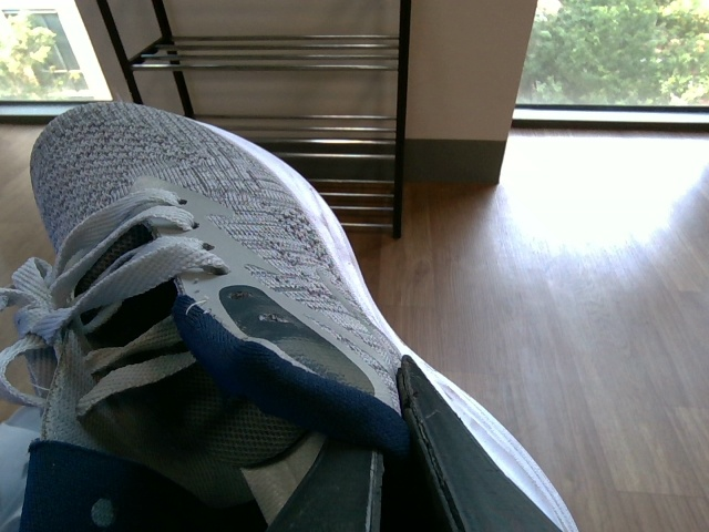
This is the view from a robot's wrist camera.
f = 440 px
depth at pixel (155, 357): 11.3 cm
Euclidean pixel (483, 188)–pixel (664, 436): 68.4 cm
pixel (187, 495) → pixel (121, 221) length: 8.0 cm
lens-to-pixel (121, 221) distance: 13.3 cm
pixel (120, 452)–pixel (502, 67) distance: 105.2 cm
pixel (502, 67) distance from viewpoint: 95.8 cm
